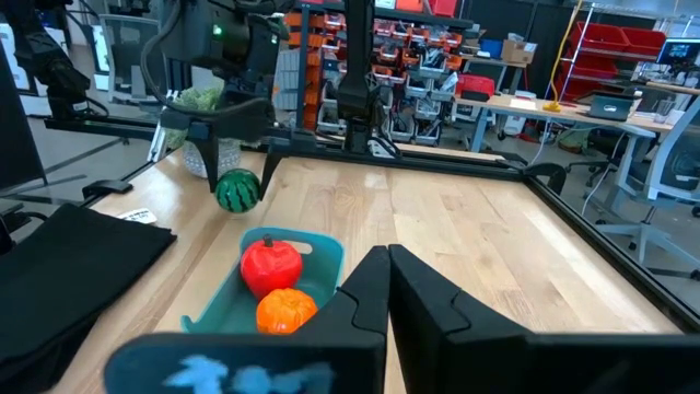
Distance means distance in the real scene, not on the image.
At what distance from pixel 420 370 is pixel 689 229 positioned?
11.412 feet

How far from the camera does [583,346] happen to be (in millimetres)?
33

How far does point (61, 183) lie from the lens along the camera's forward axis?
2184mm

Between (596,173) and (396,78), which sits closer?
(396,78)

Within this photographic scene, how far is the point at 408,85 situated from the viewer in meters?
2.235

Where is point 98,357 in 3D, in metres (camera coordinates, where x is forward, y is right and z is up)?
(0.279, -0.202, -0.128)

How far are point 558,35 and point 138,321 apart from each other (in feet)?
14.693

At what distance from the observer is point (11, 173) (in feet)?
6.470

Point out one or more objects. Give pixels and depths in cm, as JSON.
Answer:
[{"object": "red fruit", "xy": [269, 266], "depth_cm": 33.6}]

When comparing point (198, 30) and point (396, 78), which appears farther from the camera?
point (396, 78)

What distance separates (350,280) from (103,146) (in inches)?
133.98

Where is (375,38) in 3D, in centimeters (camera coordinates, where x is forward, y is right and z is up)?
(221.8, 15.9, 100.0)

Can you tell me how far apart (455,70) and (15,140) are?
265.0 cm

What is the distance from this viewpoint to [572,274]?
0.471 meters

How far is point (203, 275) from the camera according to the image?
0.382m

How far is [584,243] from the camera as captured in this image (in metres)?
0.550

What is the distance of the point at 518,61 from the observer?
11.303 ft

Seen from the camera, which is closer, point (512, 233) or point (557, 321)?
point (557, 321)
